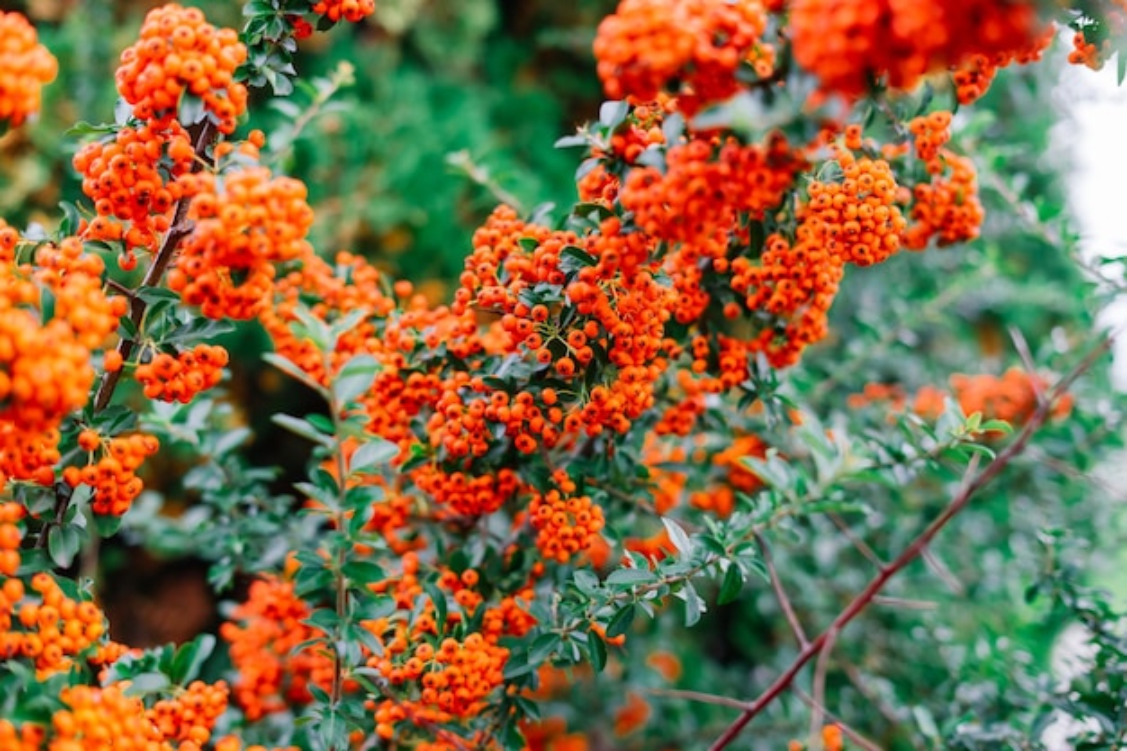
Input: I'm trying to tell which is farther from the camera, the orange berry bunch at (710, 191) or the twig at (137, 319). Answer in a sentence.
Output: As for the orange berry bunch at (710, 191) and the twig at (137, 319), the farther away is the twig.
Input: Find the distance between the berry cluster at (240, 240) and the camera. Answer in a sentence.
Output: The berry cluster at (240, 240) appears at a camera distance of 41.8 cm.
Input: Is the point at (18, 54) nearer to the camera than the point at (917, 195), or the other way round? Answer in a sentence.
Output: Between the point at (917, 195) and the point at (18, 54), the one closer to the camera is the point at (18, 54).
